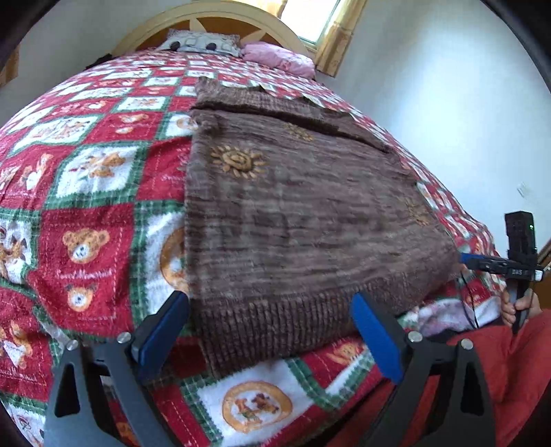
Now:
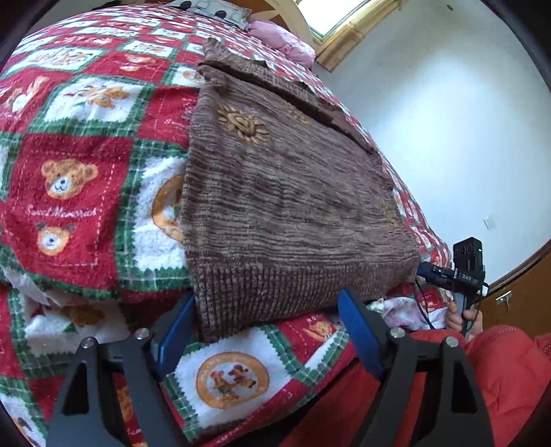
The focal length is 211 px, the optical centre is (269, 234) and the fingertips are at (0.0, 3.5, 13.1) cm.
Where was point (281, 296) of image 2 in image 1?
[297, 329]
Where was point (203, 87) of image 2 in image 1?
[195, 133]
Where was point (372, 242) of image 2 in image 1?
[399, 249]
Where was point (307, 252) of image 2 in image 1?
[320, 280]
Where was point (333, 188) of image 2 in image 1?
[345, 204]
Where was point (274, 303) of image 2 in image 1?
[291, 337]
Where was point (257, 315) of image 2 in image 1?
[274, 350]
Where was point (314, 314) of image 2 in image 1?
[341, 338]
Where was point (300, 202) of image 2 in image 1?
[308, 228]
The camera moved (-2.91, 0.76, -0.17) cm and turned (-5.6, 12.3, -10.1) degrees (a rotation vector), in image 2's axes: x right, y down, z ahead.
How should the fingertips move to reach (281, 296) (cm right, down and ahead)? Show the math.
Match in image 1: (297, 329)
Lens distortion: small
Without the rotation = (297, 329) rotated by (5.6, -12.3, 10.1) degrees = (237, 305)
Shift in x = 237 - 281 = -44 px
Pixels from centre = 237 - 269 = -32 px
Depth = (focal length · move right - pixels from centre · move ahead) / shift = (211 · (-2.91) - (-32) · (-0.17)) / (-44) = (-614.01 - 5.44) / (-44) = -619.45 / (-44) = 14.1 cm
Right of the camera ≈ 0.9 cm
Down from the camera ≈ 4.3 cm
From the fingertips = (right, down, depth) - fingertips = (0.9, 4.3, 14.1) - (0.0, 3.5, 13.1) = (0.9, 0.8, 1.0) cm
Between the fingers? maybe
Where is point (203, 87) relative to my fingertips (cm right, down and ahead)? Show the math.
Match in image 1: (195, 133)
Lens distortion: too large to triangulate
Depth ≈ 16.3 cm
Right of the camera ≈ -6.5 cm
Down from the camera ≈ -14.5 cm
From the fingertips = (right, down, depth) - fingertips = (-6.5, -14.5, 16.3) - (0.0, 3.5, 13.1) = (-6.5, -18.0, 3.2) cm
Between the fingers? no
